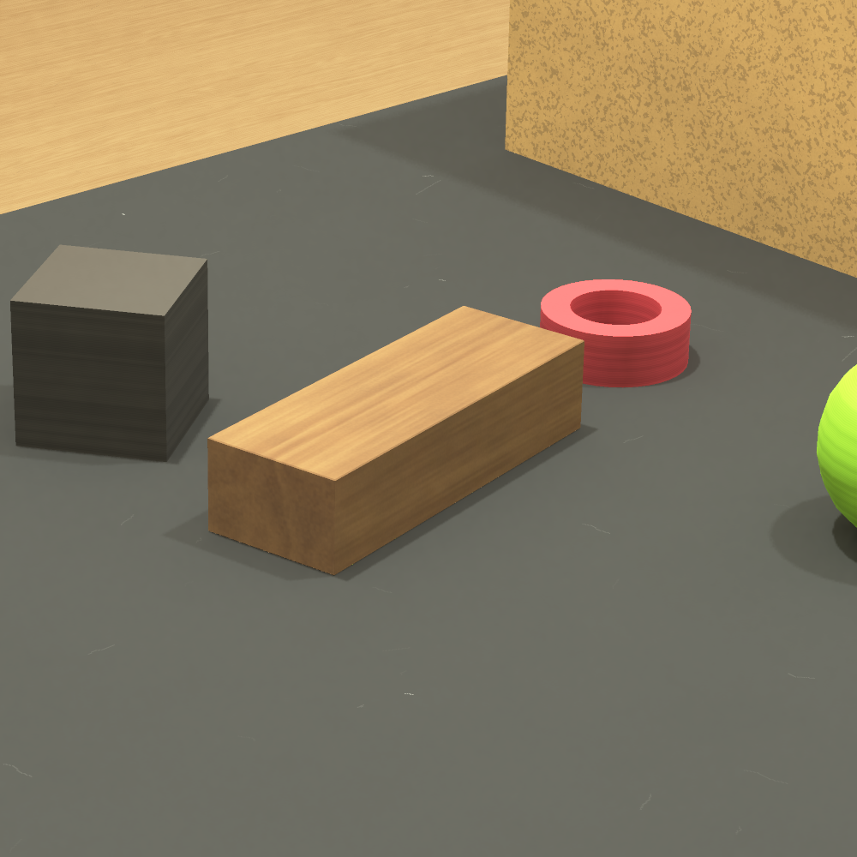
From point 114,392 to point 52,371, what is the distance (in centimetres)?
2.1

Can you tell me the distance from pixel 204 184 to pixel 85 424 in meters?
0.257

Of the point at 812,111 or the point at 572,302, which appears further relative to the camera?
the point at 812,111

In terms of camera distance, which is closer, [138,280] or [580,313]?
[138,280]

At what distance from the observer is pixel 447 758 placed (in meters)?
0.814

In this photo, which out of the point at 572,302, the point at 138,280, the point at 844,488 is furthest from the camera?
the point at 572,302

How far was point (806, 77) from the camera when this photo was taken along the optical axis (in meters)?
1.131

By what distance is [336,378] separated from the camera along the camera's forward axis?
3.161ft

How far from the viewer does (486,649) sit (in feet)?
2.853

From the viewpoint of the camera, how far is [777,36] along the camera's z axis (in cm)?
113.5

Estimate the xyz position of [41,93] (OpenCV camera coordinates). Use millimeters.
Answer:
(-504, -436, 3959)

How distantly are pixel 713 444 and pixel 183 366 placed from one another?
176 millimetres

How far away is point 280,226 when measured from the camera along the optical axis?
3.857ft

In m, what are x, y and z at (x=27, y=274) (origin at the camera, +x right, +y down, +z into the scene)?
(-0.148, -0.057, 1.125)

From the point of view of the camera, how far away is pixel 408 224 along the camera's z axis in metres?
1.180

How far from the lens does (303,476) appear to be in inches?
35.54

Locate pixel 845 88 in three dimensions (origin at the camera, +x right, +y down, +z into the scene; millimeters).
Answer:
(153, -125, 1118)

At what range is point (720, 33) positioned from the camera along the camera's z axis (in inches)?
45.53

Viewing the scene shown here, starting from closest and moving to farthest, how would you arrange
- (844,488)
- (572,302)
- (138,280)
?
(844,488) → (138,280) → (572,302)

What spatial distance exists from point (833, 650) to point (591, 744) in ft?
0.299

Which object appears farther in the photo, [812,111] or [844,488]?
[812,111]

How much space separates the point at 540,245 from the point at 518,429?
0.200 meters

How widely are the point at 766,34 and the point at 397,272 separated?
16.5 centimetres
